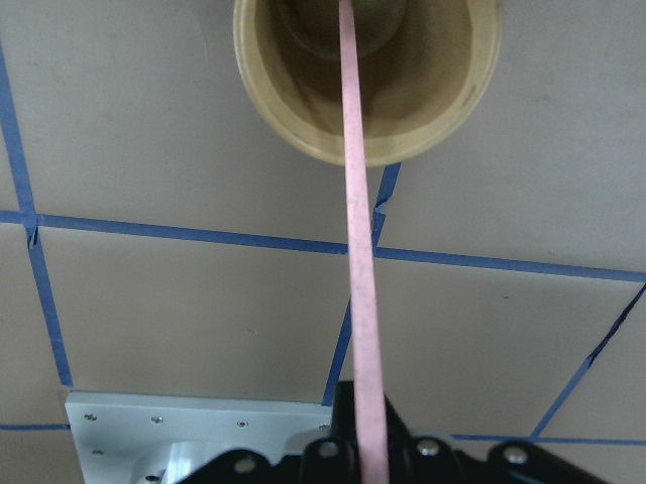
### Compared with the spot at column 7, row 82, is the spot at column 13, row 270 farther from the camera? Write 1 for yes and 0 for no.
1

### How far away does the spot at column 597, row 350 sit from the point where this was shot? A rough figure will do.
0.43 m

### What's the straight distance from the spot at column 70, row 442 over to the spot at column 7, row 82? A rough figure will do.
0.37 m

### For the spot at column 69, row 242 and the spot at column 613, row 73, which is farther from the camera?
the spot at column 69, row 242

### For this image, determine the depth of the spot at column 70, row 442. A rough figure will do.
0.47 m

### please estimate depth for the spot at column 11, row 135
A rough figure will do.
0.28 m

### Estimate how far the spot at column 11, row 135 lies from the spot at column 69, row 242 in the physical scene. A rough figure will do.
0.08 m

